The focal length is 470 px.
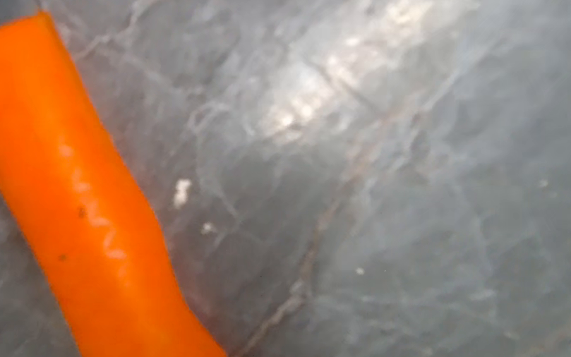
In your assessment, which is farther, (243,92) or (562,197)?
(562,197)

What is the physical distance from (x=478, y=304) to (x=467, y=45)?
0.047 metres

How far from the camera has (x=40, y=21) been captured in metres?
0.052

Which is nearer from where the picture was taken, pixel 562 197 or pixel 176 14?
pixel 176 14

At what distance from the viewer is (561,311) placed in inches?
4.33

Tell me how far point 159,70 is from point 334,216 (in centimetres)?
3.8

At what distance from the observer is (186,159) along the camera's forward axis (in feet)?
0.240

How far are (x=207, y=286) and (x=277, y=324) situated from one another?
1.6cm

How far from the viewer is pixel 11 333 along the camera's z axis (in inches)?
2.98

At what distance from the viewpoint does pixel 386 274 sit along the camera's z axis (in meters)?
0.094

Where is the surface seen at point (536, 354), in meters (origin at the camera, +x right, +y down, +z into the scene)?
(0.045, 0.032, 0.114)

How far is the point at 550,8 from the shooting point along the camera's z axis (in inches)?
3.23

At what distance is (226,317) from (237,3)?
5.1 centimetres

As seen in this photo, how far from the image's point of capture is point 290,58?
0.072m

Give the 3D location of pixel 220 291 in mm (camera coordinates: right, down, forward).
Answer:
(-12, 19, 85)

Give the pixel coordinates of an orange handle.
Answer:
(121,262)

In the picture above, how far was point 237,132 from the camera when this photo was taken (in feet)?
0.243
